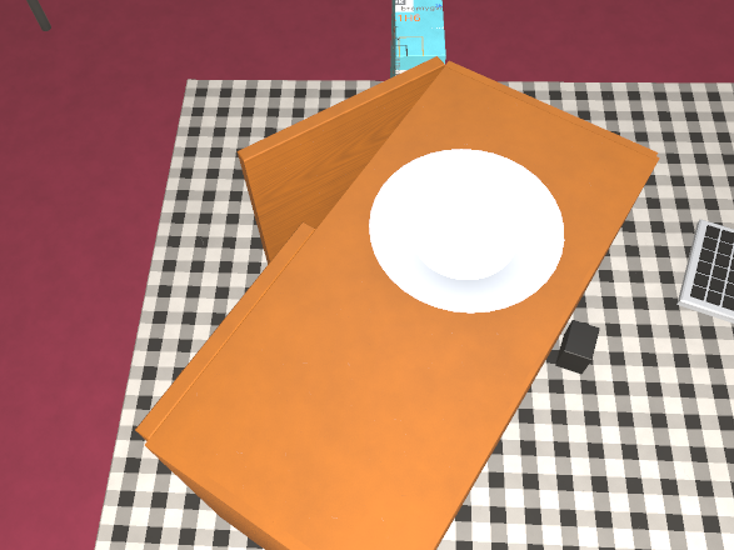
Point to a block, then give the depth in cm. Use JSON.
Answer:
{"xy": [578, 346], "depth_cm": 83.6}

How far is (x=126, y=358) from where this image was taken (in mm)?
1537

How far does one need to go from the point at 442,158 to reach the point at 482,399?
0.717 ft

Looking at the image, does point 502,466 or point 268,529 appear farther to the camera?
point 502,466

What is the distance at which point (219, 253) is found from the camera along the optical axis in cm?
95.8

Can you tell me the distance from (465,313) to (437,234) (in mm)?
75

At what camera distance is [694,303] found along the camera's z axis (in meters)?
0.899

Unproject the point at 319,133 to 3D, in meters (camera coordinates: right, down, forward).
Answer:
(-0.045, -0.135, 0.687)

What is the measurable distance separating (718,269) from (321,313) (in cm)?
58.4

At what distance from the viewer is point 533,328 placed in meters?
0.574

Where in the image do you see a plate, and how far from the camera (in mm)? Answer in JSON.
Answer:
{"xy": [467, 230], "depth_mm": 613}

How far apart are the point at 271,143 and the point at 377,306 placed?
0.641 ft

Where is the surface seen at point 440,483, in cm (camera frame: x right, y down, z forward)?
(5.3, 15.0, 51.6)

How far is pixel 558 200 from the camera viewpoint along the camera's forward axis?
24.87 inches

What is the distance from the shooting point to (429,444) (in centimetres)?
52.9

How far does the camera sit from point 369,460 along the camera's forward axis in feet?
1.719

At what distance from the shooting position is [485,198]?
629mm
